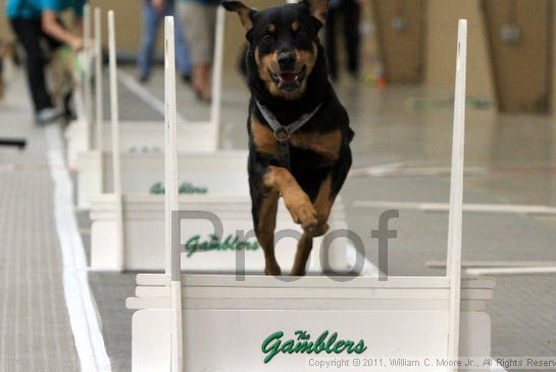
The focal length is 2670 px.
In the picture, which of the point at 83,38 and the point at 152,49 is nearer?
the point at 83,38

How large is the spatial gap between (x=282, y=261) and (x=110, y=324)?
2.87 metres

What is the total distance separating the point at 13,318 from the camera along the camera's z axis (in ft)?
36.9

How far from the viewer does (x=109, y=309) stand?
38.0 ft

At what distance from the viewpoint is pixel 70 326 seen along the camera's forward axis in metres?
10.9

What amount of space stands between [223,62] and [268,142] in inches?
1706

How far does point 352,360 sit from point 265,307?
38cm

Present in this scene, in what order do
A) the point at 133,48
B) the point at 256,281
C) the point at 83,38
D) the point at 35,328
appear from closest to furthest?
1. the point at 256,281
2. the point at 35,328
3. the point at 83,38
4. the point at 133,48

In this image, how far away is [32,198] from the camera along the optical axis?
1897 cm

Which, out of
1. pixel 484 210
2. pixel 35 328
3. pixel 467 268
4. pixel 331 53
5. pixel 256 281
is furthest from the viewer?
pixel 331 53

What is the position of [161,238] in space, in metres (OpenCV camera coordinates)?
(-0.60, 0.27, 13.69)

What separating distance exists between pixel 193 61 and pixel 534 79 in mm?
5082

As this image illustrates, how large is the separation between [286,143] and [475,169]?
11.6 metres

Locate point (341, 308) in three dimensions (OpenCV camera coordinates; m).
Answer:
(0.22, 0.43, 9.34)

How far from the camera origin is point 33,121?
103 feet

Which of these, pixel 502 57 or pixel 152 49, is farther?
pixel 152 49

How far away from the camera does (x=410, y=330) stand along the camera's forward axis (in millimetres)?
9368

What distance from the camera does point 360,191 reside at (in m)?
19.5

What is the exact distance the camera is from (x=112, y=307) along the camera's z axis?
1168 centimetres

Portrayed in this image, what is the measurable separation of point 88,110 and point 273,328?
12.3 m

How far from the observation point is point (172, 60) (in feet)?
29.6

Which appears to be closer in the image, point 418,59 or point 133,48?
point 418,59

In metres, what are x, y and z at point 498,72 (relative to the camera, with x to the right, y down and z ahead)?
(2.63, -1.36, 31.82)
